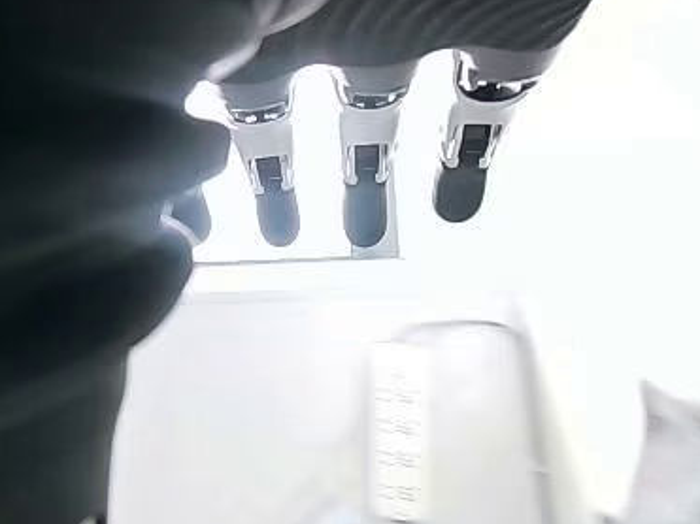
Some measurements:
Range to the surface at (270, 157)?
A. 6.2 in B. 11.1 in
A. 6.2 in
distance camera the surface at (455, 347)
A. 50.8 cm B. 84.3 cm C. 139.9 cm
B. 84.3 cm
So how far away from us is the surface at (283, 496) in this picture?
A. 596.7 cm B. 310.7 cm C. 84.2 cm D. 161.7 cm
C. 84.2 cm
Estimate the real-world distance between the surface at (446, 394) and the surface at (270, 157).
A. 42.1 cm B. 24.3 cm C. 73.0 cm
C. 73.0 cm
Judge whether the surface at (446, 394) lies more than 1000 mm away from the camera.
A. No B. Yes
A. No
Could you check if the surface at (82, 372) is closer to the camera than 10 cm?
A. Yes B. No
A. Yes
